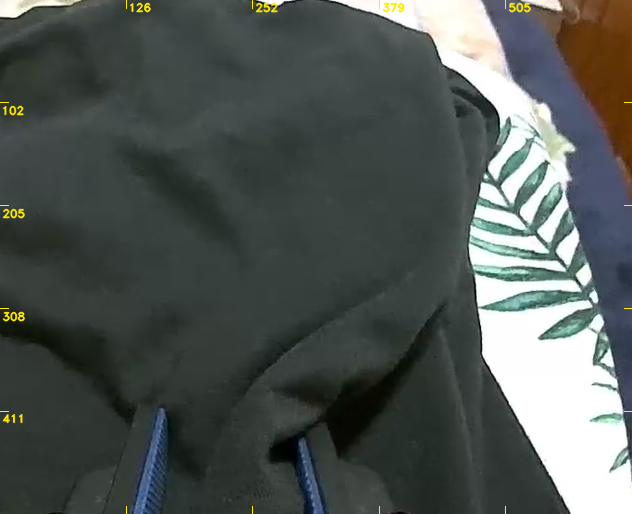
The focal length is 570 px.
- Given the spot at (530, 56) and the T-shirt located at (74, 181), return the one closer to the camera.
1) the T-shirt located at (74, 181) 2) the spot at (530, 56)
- 1
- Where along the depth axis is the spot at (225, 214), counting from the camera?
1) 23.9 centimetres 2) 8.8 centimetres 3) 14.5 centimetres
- 3
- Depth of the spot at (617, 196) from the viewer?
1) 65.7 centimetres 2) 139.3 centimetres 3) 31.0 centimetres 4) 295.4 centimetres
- 1
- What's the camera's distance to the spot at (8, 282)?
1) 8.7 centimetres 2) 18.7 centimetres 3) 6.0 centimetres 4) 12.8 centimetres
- 4
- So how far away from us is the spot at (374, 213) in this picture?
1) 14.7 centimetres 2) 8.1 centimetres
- 1
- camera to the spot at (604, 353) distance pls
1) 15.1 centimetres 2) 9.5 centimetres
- 1
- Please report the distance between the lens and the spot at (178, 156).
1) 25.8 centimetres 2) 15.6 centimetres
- 2
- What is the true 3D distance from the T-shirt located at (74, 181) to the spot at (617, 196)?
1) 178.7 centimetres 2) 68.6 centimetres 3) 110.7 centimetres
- 2
